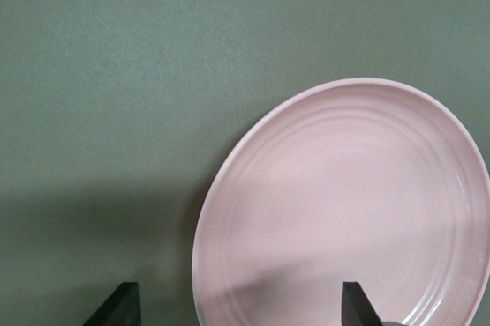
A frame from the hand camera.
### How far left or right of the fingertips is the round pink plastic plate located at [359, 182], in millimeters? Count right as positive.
+71

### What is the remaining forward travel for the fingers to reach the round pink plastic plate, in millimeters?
56

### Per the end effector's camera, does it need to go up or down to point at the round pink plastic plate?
up

